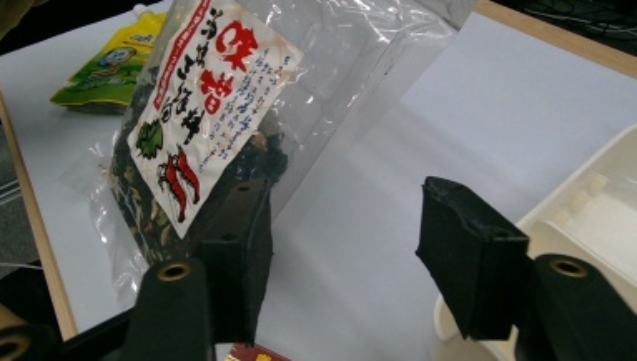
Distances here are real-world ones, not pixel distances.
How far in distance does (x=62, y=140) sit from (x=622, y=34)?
2.075 m

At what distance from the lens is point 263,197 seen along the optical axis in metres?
0.090

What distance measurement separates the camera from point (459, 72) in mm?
373

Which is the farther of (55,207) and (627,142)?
(55,207)

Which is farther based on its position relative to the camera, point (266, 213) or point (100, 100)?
point (100, 100)

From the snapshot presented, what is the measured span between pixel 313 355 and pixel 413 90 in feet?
0.855

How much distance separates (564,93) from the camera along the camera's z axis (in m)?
0.344

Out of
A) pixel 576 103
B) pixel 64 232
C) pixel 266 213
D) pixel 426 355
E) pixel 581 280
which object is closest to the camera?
pixel 581 280

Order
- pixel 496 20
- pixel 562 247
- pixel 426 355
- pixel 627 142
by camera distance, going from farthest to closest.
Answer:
1. pixel 496 20
2. pixel 627 142
3. pixel 426 355
4. pixel 562 247

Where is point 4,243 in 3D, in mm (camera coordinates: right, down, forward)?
(-936, 188, 1060)

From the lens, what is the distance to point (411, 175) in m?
0.294

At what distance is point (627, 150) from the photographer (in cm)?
25.1

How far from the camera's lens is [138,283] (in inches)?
9.81

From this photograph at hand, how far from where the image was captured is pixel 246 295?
70mm

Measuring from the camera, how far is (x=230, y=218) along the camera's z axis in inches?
3.07

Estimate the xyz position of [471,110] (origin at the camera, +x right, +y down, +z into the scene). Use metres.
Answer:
(0.142, -0.065, 0.337)

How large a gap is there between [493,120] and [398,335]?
214 mm

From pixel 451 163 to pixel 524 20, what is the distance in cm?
29.9

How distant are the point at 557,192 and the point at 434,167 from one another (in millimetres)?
98

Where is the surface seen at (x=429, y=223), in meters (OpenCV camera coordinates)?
(0.029, 0.011, 0.094)

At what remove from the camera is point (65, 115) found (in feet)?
1.202

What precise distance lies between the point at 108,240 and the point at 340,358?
192mm

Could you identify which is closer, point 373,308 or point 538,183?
point 373,308
